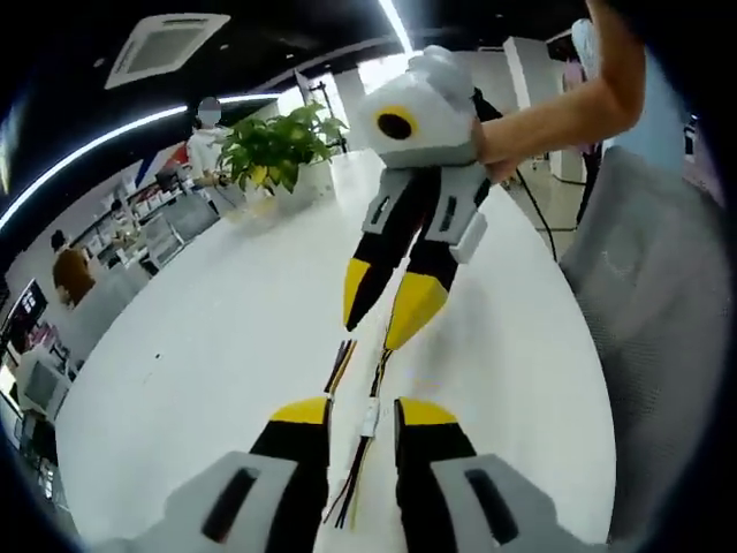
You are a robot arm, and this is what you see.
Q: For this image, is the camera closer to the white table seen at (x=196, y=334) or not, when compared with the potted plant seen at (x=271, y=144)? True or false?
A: true
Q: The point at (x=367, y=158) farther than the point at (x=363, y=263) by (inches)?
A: 38.7 in
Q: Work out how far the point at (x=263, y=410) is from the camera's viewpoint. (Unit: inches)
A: 7.6 in
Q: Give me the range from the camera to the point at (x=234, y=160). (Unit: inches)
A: 22.1 in
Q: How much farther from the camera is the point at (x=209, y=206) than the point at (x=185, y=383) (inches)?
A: 74.3 in
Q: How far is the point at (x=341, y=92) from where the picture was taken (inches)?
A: 167.8 in
